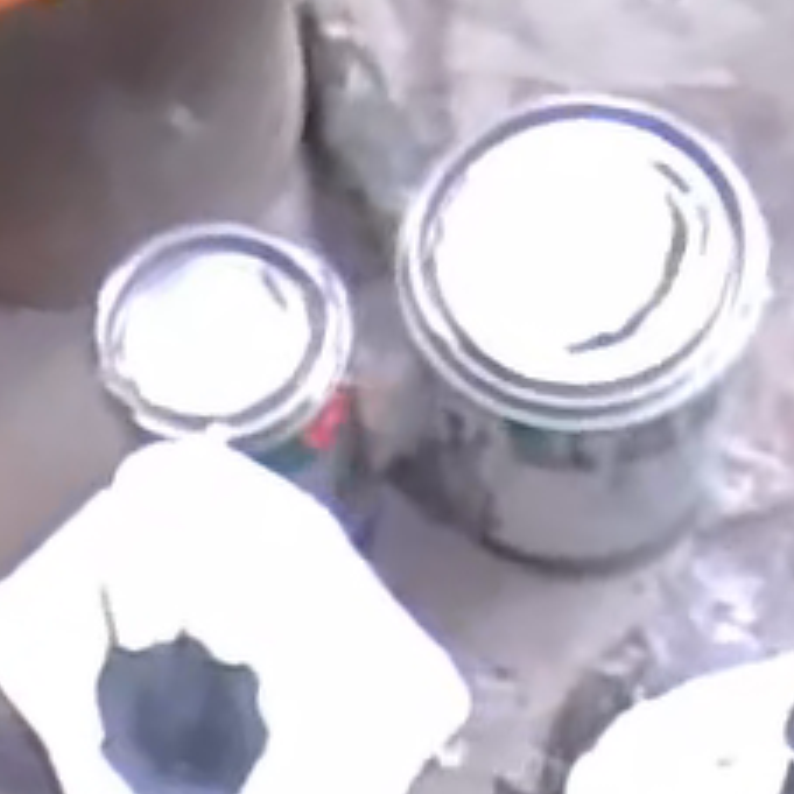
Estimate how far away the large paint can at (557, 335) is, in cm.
67.8
